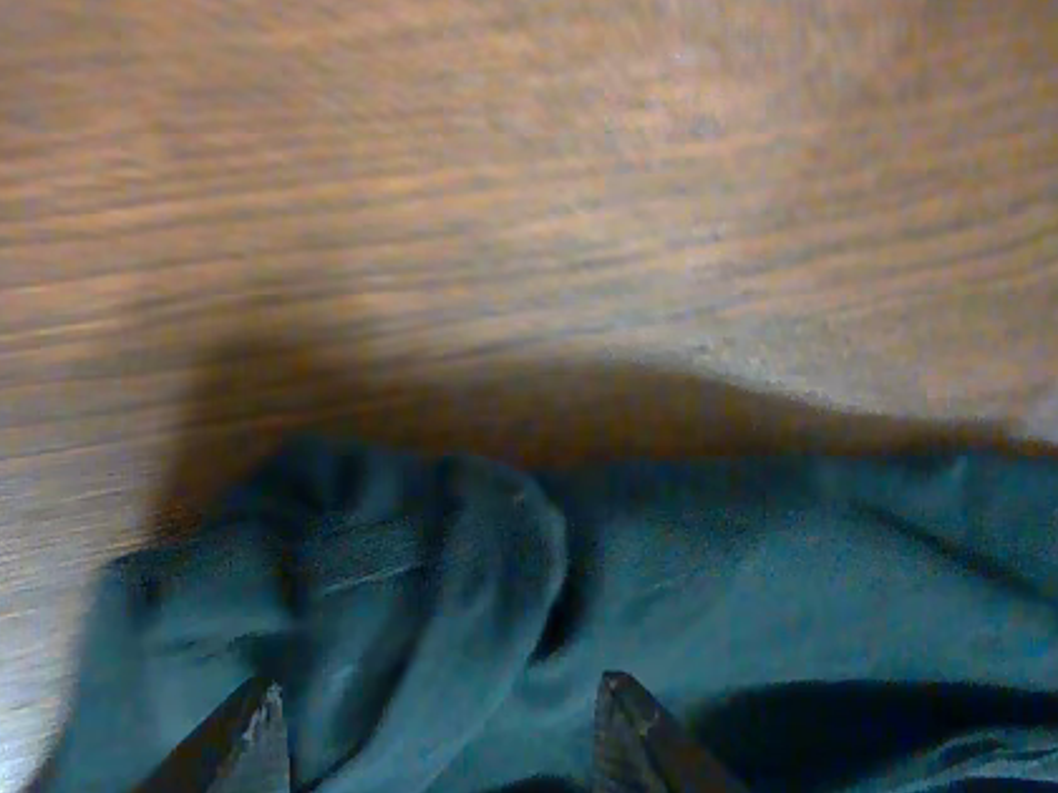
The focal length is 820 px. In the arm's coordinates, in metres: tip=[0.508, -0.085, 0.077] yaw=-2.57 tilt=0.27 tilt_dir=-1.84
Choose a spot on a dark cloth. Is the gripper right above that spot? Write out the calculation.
Dark cloth: pixel (933, 630)
Where the gripper would land: (382, 542)
Gap right in the image ≈ 0.141 m
Gap up in the image ≈ -0.045 m
Image right, in the arm's axes = (cos(yaw), sin(yaw)) = (cos(-2.57), sin(-2.57)) = (-0.841, -0.541)
Image up, in the arm's axes = (-sin(yaw), cos(yaw)) = (0.541, -0.841)
Move = gap right × image right + gap up × image up = 0.141 × (-0.841, -0.541) + (-0.045) × (0.541, -0.841) = (-0.143, -0.038) m
New position = tip + move = (0.508, -0.085) + (-0.143, -0.038) = (0.365, -0.123) m
Length of the move = √((-0.143)² + (-0.038)²) = 0.148 m
Lined up (within 0.02 m)? 0.148 ≥ 0.02, so no
